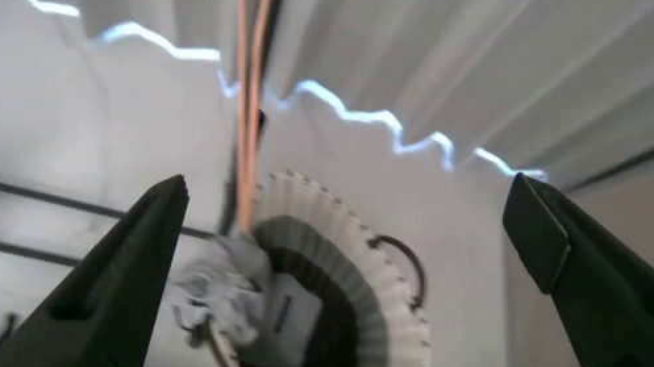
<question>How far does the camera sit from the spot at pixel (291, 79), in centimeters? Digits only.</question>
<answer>126.4</answer>
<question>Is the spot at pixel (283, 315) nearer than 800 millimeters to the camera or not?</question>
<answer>no</answer>
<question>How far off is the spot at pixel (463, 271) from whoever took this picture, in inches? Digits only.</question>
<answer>52.1</answer>
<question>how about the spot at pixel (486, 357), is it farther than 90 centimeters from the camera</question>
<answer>yes</answer>
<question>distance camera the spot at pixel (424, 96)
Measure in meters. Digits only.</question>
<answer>1.279</answer>
